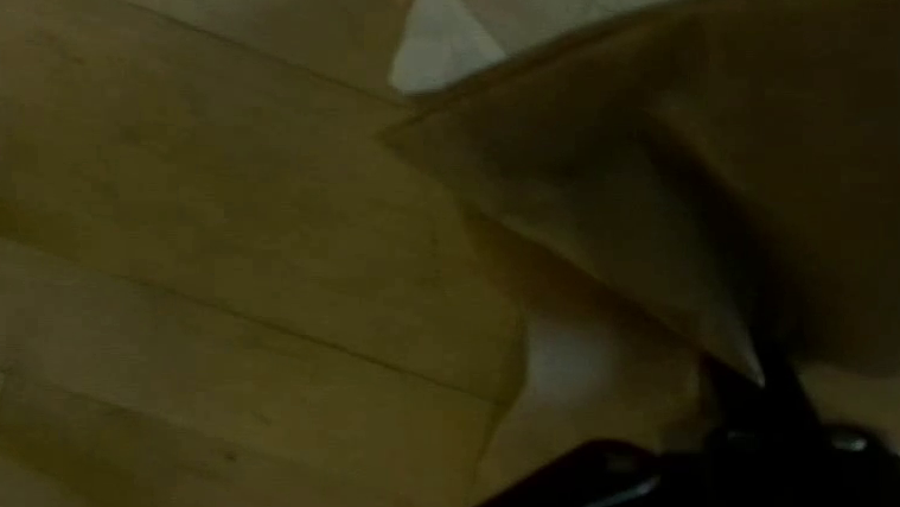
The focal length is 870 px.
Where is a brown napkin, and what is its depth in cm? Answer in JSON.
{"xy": [709, 156], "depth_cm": 14.9}
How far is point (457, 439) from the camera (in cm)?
17.0
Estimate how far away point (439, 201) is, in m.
0.167
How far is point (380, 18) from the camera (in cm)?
16.3
